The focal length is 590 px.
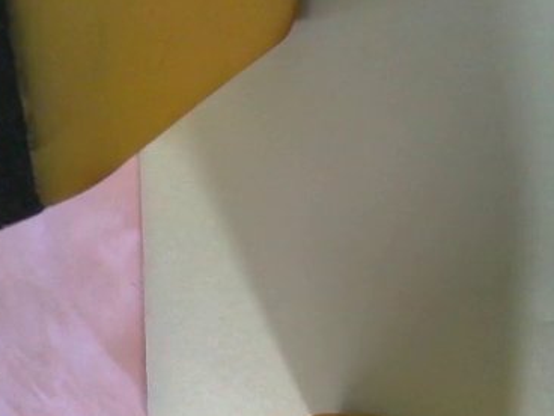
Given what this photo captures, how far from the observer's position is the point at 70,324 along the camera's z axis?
0.444 feet

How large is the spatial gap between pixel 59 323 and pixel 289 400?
0.066m

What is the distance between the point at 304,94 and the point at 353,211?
0.66 inches

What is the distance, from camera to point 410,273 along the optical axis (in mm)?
76

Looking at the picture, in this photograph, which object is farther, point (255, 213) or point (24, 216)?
point (255, 213)

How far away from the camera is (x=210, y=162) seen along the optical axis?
0.093 meters

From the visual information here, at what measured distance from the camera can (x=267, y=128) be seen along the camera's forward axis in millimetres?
84

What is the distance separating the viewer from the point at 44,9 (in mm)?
46

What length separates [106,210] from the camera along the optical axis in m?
0.114

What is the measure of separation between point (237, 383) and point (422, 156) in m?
0.056

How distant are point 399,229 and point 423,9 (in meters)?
0.027

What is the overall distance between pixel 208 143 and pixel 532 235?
0.050 m

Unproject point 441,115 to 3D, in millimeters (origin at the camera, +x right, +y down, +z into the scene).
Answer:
(19, -11, 67)

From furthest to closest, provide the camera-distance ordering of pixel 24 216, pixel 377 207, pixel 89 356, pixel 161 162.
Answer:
pixel 89 356 > pixel 161 162 > pixel 377 207 > pixel 24 216

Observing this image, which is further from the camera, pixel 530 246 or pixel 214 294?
pixel 214 294

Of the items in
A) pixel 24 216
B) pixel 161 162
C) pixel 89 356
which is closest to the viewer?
pixel 24 216

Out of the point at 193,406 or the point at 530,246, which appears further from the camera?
the point at 193,406

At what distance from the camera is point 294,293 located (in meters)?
0.090

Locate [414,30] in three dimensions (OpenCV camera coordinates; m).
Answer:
(0.016, -0.020, 0.067)

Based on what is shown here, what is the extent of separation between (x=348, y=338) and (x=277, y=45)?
0.138ft

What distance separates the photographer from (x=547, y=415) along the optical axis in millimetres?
69

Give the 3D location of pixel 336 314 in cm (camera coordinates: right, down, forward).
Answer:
(0.9, 1.5, 8.5)

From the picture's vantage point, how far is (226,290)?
3.90 inches
